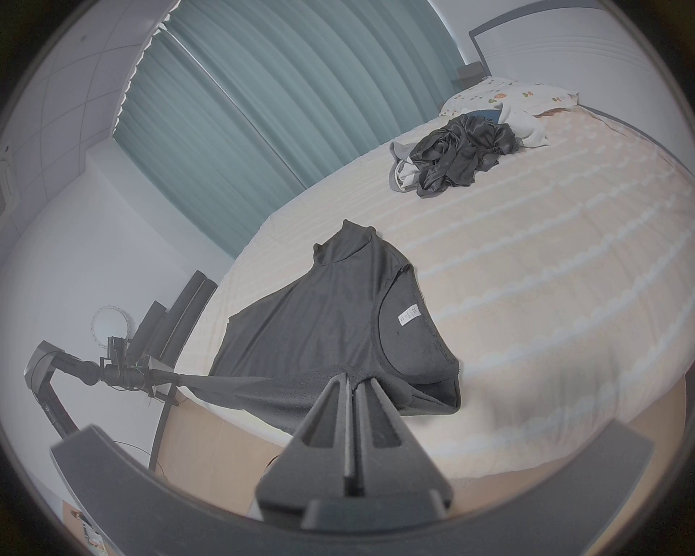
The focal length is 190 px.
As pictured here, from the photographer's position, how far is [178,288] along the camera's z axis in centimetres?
184.7

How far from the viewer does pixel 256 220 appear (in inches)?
81.19

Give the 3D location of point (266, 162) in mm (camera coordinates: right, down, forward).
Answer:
(-760, -1090, 1521)

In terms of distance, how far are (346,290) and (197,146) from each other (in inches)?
90.10

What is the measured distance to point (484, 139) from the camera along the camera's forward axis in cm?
33.4

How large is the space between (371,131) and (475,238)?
4.904 ft

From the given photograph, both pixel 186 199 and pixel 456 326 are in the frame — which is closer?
pixel 456 326

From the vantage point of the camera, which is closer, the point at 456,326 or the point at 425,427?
the point at 425,427

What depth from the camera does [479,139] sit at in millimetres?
337

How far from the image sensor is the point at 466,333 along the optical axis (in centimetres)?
19.1

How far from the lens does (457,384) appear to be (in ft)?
0.529

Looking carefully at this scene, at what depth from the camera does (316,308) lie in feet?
1.216

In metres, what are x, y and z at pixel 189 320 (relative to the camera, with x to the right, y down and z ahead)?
(-1.833, 0.496, 1.752)

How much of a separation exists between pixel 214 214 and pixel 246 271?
5.908 ft

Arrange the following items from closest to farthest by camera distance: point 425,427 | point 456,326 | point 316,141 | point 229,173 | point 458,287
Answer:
1. point 425,427
2. point 456,326
3. point 458,287
4. point 316,141
5. point 229,173

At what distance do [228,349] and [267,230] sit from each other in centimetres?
95.0

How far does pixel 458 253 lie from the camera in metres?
0.264

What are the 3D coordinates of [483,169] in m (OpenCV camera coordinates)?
(0.322, -0.256, 0.345)

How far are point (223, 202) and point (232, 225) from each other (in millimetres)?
330

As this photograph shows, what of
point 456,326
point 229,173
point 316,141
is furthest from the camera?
point 229,173

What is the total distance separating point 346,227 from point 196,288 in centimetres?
239.7

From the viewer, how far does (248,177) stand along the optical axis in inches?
64.54

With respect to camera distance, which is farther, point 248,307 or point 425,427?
point 248,307
